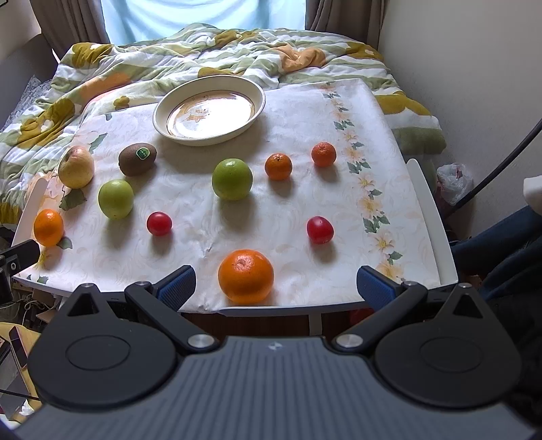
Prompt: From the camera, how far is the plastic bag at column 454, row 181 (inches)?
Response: 27.2 inches.

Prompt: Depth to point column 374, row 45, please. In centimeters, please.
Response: 118.1 centimeters.

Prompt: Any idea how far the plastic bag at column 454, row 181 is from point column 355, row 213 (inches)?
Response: 24.8 inches.

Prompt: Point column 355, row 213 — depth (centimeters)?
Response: 32.1 centimeters.

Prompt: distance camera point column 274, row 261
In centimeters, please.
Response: 28.7 centimeters.

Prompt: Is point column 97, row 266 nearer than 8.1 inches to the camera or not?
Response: No.

